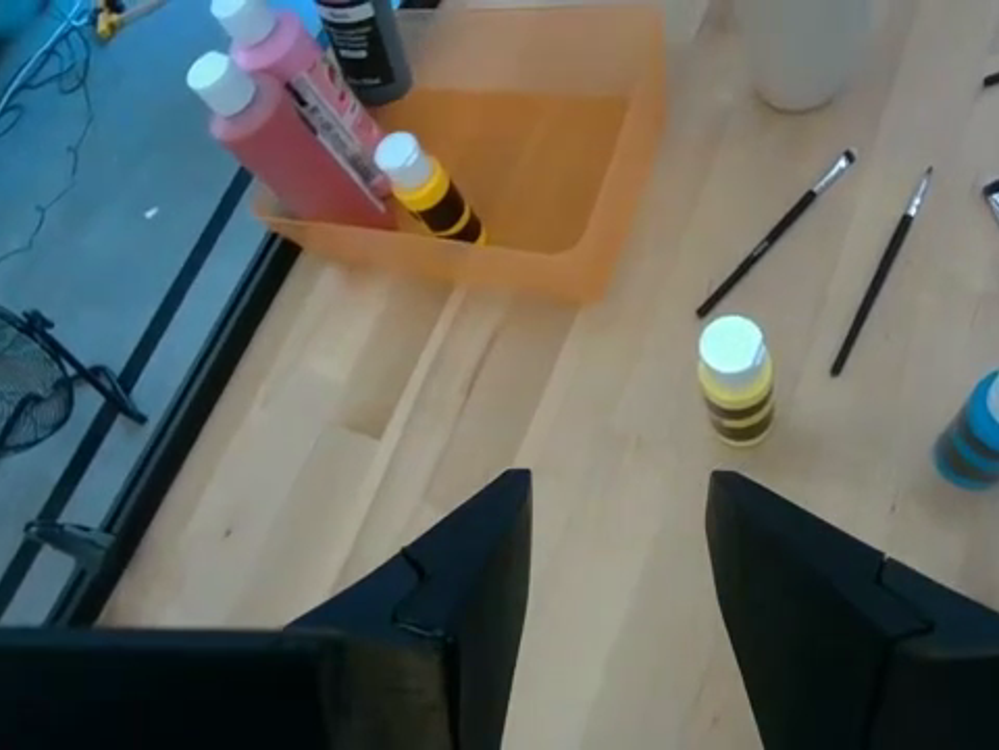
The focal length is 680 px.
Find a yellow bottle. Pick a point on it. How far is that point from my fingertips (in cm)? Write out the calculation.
Where the fingertips would meet: at (618, 499), depth ≈ 11.0 cm
Yellow bottle: at (731, 346), depth ≈ 28.4 cm
Ahead = object depth − fingertip depth = 28.4 − 11.0 = 17.4 cm
Right of the fingertips ≈ 6.4 cm
Down from the fingertips ≈ -3.4 cm
Distance = √(ahead² + right² + down²) = √(17.4² + 6.4² + (-3.4)²) = 18.8 cm
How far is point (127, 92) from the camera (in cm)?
227.0
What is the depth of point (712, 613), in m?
0.340
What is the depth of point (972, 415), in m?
0.274
